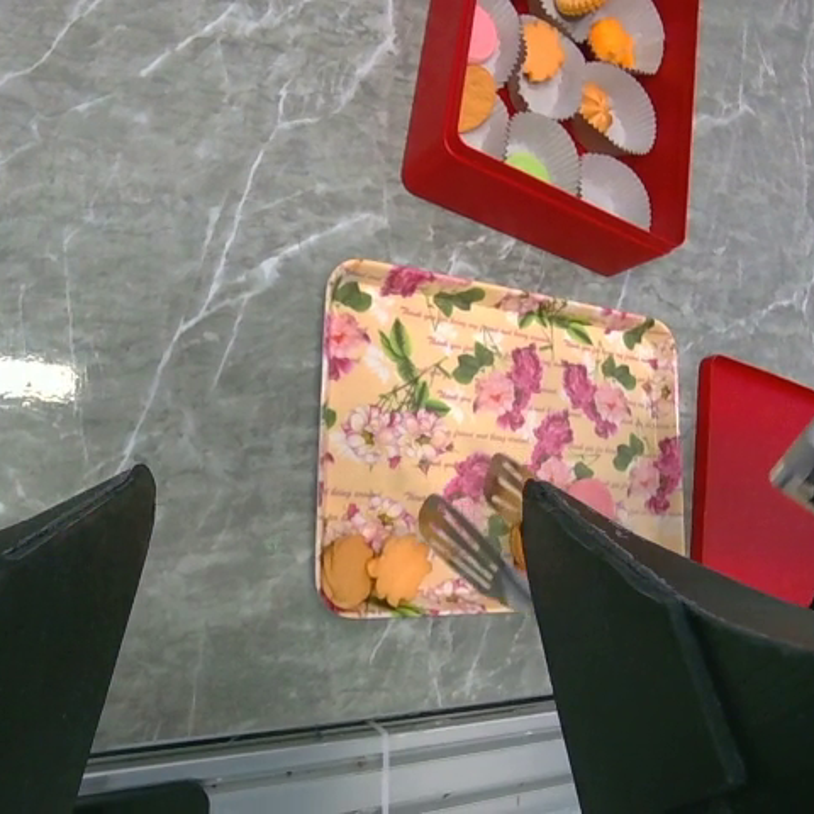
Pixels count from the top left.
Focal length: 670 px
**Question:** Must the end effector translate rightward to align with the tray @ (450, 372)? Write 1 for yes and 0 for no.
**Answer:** 1

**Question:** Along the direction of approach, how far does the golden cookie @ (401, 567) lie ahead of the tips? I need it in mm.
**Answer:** 95 mm

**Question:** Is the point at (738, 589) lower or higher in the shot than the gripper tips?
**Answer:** lower

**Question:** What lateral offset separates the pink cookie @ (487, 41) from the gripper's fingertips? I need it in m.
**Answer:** right: 0.090 m

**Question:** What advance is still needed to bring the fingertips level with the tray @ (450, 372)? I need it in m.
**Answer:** 0.218 m

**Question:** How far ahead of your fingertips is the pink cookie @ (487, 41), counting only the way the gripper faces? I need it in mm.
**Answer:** 426 mm

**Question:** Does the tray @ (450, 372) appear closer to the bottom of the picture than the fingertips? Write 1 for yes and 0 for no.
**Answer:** 0

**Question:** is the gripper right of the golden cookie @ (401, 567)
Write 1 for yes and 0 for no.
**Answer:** 0

